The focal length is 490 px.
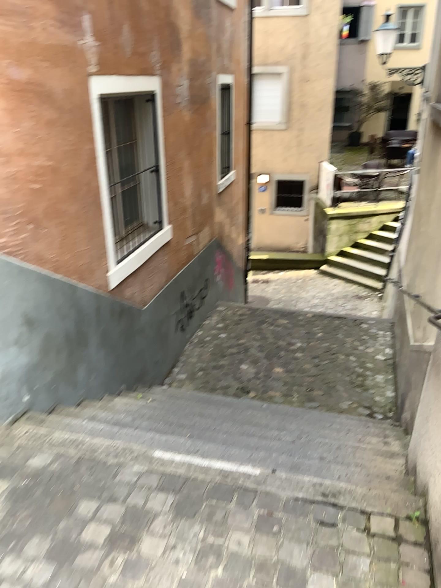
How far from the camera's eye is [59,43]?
2.86 meters

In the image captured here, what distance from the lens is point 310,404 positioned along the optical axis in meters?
4.68

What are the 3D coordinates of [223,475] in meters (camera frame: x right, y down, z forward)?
(0.01, 0.82, 2.15)

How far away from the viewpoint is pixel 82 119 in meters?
3.20

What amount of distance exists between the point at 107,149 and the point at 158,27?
1507mm

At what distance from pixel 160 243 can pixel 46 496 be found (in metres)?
3.19

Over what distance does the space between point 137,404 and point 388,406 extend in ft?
7.57

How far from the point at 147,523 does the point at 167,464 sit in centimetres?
40

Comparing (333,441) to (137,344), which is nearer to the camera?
(333,441)

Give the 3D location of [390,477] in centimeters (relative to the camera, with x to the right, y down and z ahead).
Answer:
(81, 90, 232)

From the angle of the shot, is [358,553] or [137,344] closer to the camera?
[358,553]

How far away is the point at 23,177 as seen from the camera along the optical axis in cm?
262

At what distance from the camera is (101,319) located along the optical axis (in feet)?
12.2

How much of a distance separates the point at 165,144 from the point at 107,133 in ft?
3.93

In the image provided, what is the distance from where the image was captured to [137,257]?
4.38 metres

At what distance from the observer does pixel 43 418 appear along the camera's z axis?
2816mm

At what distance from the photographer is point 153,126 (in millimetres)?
4480

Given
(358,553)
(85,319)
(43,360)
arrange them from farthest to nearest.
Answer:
(85,319) > (43,360) > (358,553)

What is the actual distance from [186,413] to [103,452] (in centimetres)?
134

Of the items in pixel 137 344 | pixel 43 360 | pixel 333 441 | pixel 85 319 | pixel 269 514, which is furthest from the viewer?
pixel 137 344

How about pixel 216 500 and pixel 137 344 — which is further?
pixel 137 344

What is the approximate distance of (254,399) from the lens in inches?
186

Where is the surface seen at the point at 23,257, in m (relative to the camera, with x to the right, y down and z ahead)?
(-1.07, -0.17, 2.68)
